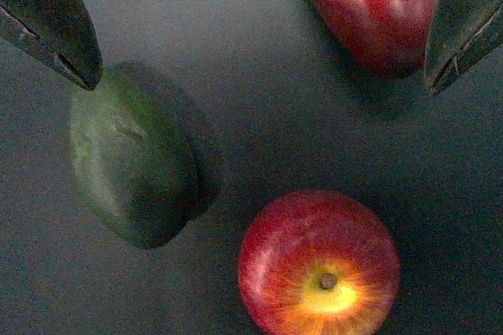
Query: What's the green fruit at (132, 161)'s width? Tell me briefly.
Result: Probably around 79 mm.
